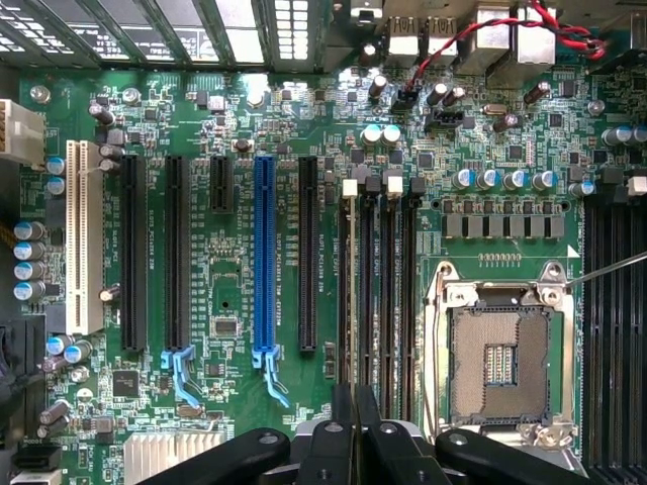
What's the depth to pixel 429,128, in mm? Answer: Close to 197 mm.
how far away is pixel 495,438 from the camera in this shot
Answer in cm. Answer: Around 19.6 cm.
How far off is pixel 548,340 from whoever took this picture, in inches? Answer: 7.8 in, roughly.
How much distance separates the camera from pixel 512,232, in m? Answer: Its depth is about 0.193 m.
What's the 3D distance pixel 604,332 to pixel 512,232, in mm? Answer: That's roughly 73 mm.
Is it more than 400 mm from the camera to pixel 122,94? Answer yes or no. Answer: No.
